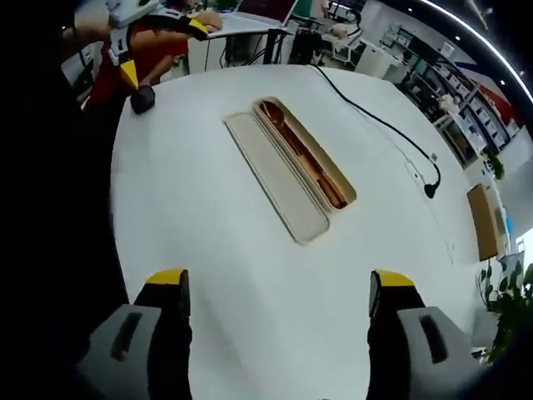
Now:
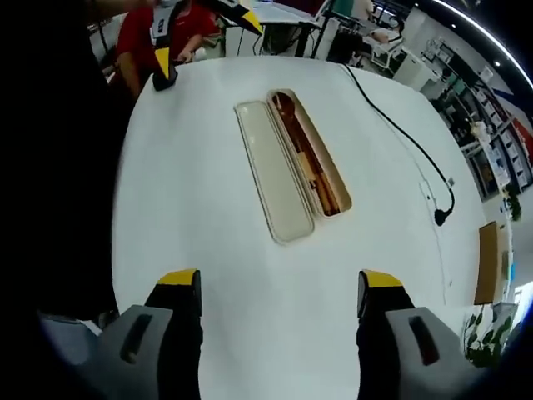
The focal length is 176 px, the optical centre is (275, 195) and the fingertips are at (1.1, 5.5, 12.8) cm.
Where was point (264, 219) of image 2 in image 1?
[281, 222]
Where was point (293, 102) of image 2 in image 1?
[280, 109]
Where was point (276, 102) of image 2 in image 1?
[265, 111]
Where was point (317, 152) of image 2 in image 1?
[314, 154]
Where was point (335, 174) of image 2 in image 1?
[336, 171]
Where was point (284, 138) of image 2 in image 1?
[280, 144]
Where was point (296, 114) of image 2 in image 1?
[286, 121]
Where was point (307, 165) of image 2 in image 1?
[308, 166]
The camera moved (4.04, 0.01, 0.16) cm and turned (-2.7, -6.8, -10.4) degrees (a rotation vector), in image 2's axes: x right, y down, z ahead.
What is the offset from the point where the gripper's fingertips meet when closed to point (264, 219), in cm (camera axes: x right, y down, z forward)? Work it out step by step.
Same point in image 1: (281, 222)
Lens distortion: small
With the camera's turn undone = (281, 222) rotated by (2.7, 6.8, 10.4) degrees = (298, 216)
Disparity in x = 298 - 264 = 34 px
Pixels from centre = 298 - 275 = 23 px
Depth = (focal length * move right - pixels from centre * move ahead) / disparity = (176 * 4.04 - 23 * 0.16) / 34 = (711.04 - 3.68) / 34 = 707.36 / 34 = 20.8 cm
Right of the camera = (x - centre x) * depth / focal length = (264 - 275) * 20.8 / 176 = -1.3 cm
Down from the camera = (y - centre y) * depth / focal length = (219 - 195) * 20.8 / 176 = 2.8 cm
From the fingertips = (right, down, depth) - fingertips = (-1.3, 2.8, 20.8) - (1.1, 5.5, 12.8) = (-2.4, -2.7, 8.0) cm
Between the fingers? no
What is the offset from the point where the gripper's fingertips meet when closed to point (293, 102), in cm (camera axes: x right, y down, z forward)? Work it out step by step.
Same point in image 1: (280, 109)
Lens distortion: small
With the camera's turn undone = (280, 109) rotated by (2.7, 6.8, 10.4) degrees = (318, 101)
Disparity in x = 318 - 293 = 25 px
Pixels from centre = 318 - 275 = 43 px
Depth = (focal length * move right - pixels from centre * move ahead) / disparity = (176 * 4.04 - 43 * 0.16) / 25 = (711.04 - 6.88) / 25 = 704.16 / 25 = 28.2 cm
Right of the camera ~ 3.3 cm
Down from the camera ~ -16.7 cm
From the fingertips = (right, down, depth) - fingertips = (3.3, -16.7, 28.2) - (1.1, 5.5, 12.8) = (2.2, -22.2, 15.4) cm
Between the fingers? no
